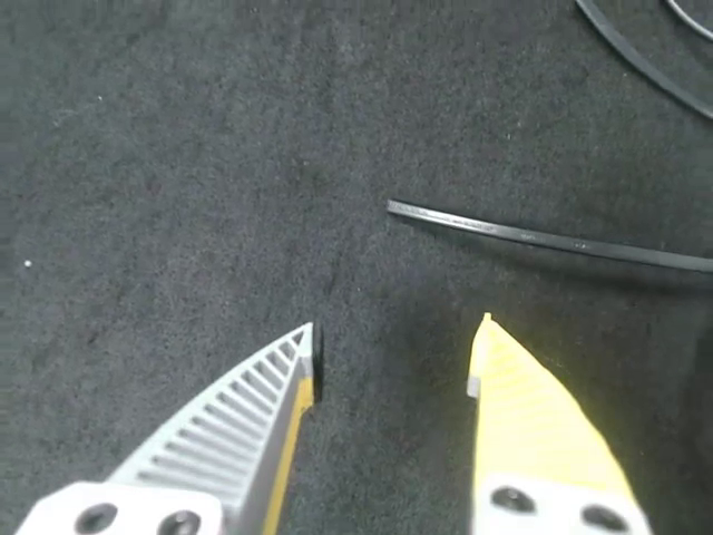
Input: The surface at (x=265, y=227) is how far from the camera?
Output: 17.8 centimeters.
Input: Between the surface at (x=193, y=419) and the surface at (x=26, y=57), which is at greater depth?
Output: The surface at (x=26, y=57).
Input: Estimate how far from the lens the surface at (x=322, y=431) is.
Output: 17.2 centimeters.
